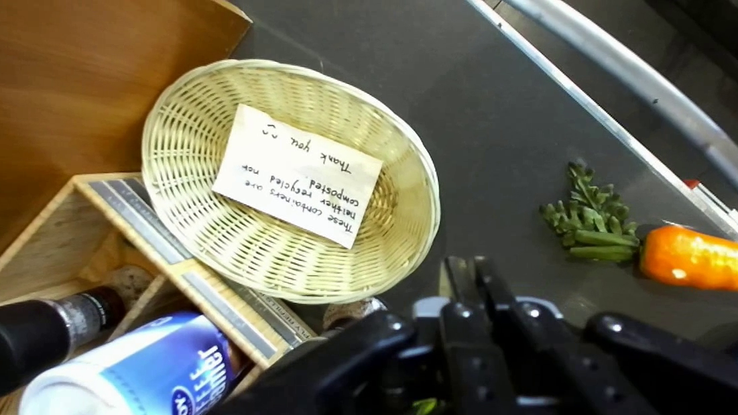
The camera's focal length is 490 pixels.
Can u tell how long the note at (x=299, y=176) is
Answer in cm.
13 centimetres

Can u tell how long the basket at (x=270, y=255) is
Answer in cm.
24 centimetres

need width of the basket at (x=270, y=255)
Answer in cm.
17 centimetres

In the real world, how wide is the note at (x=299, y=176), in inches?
3 inches

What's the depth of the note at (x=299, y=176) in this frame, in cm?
41 centimetres

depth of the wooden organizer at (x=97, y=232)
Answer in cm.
44 centimetres

